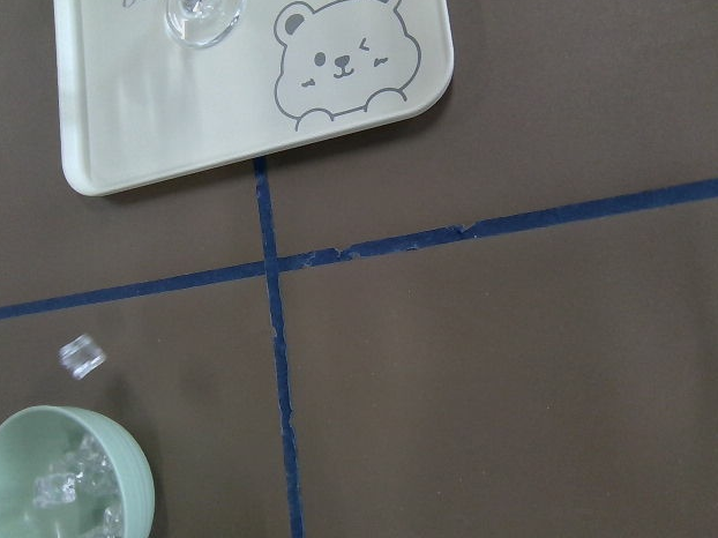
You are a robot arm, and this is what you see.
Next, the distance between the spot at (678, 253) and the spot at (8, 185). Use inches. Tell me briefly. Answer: 19.9 inches
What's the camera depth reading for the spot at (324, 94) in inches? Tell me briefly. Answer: Roughly 14.0 inches.
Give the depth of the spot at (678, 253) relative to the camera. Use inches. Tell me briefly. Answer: Somewhere near 11.0 inches.
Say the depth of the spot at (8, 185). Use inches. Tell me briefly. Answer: Roughly 18.1 inches.
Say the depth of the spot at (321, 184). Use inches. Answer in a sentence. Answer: It's about 14.0 inches away.
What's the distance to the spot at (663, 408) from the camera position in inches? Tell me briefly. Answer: Estimated at 11.0 inches.
